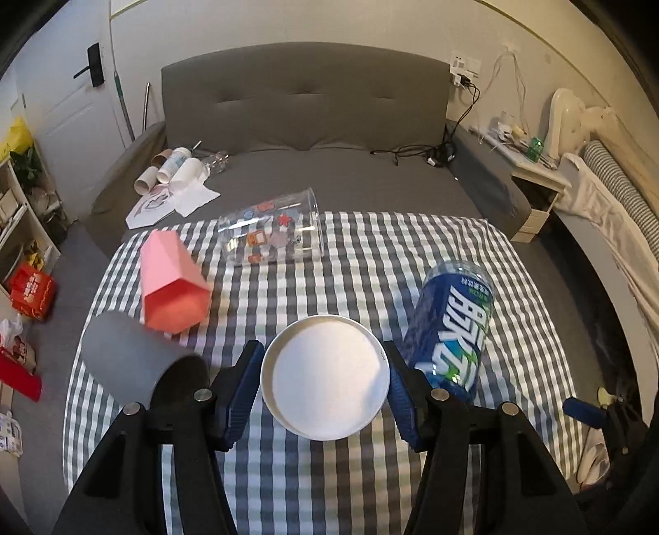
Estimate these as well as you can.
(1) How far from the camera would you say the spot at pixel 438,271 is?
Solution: 0.197 metres
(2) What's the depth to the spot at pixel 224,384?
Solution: 0.078 metres
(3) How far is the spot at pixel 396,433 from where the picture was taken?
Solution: 0.168 metres
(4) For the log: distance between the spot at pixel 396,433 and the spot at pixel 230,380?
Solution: 0.152 metres
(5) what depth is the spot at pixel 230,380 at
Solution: 0.080 metres
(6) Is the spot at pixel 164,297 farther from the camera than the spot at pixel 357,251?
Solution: No
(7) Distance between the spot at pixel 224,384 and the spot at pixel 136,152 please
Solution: 1.016 metres
